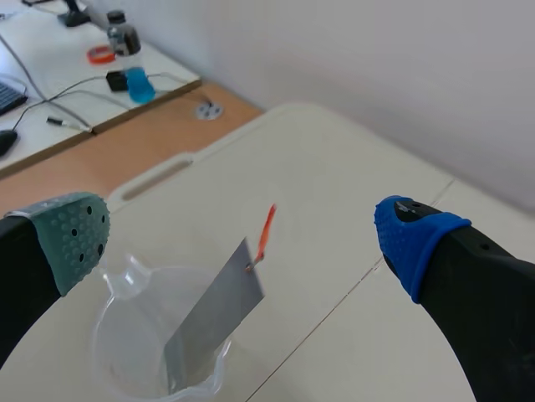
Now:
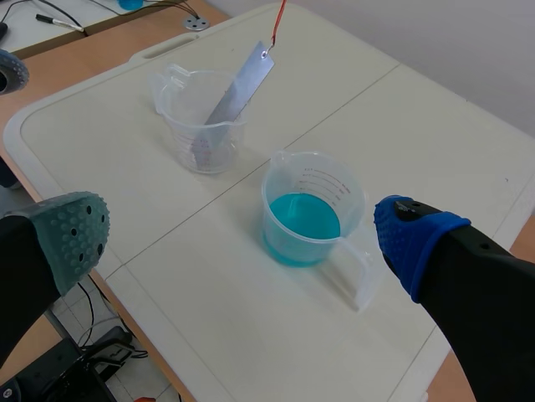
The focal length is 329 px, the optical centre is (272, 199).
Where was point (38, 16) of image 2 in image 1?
[48, 119]
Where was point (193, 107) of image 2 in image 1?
[163, 307]
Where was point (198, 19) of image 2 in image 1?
[211, 106]
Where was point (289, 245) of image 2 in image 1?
out of view
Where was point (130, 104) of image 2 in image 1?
[94, 277]
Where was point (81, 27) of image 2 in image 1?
[89, 127]
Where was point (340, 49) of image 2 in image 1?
[372, 164]
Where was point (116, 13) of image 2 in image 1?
[126, 108]
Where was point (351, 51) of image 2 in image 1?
[386, 165]
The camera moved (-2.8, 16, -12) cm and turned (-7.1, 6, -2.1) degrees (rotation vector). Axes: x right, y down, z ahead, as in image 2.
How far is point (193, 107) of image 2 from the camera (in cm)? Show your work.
Match in image 1: (163, 307)
Lens distortion: small
With the camera's turn undone = (163, 307) rotated by (7.1, -6, 2.1) degrees = (124, 262)
Parallax in y = 262 - 107 = 155 px
Pixels from centre = 262 - 199 = 63 px
Depth = (focal length * move down - pixels from centre * move ahead) / parallax = (329 * 16 - 63 * (-12)) / 155 = (5264 - (-756)) / 155 = 6020 / 155 = 38.8 cm
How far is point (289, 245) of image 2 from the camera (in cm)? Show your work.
Match in image 1: out of view, so can't triangulate
Depth ≈ 29.4 cm
